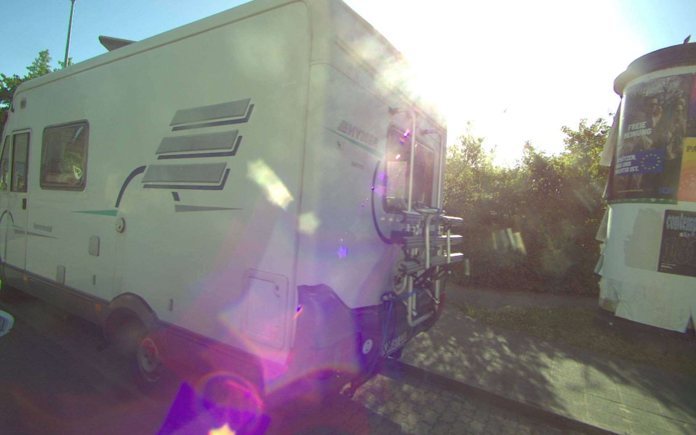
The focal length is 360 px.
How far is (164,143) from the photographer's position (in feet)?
8.32

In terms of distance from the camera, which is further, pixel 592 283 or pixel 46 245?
pixel 592 283

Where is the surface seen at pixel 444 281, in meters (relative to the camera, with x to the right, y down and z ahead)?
(0.74, 0.41, 2.78)

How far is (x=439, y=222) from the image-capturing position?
8.21 feet

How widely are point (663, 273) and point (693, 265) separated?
1.13 ft

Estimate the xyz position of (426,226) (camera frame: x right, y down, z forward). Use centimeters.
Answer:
(51, -1, 238)

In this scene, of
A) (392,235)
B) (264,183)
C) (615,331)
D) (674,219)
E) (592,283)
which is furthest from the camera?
(592,283)

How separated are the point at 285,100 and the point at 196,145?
30.5 inches

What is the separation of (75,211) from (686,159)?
7.27 metres

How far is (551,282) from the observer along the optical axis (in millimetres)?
8550

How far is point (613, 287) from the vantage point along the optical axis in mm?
5466

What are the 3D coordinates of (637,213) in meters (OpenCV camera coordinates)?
(4.22, -0.20, 5.24)

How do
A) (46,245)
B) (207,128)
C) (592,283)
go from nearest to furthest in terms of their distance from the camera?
(207,128)
(46,245)
(592,283)

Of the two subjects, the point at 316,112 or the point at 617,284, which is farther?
the point at 617,284

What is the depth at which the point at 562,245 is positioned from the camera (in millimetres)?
9428

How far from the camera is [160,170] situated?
2.55 metres

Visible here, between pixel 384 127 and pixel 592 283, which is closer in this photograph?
pixel 384 127

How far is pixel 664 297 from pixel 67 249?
7.19 meters

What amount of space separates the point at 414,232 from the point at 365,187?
0.45 metres

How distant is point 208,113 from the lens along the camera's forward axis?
2.29m

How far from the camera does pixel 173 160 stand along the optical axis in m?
2.48

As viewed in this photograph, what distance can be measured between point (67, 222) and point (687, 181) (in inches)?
292

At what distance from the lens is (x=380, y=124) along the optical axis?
2360 millimetres
